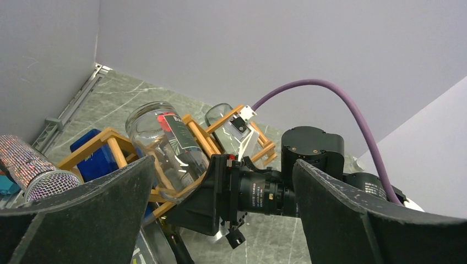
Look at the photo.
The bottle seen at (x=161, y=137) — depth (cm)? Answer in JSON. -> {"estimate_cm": 36.4}
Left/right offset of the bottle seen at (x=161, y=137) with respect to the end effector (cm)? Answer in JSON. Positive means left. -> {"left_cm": 10.5}
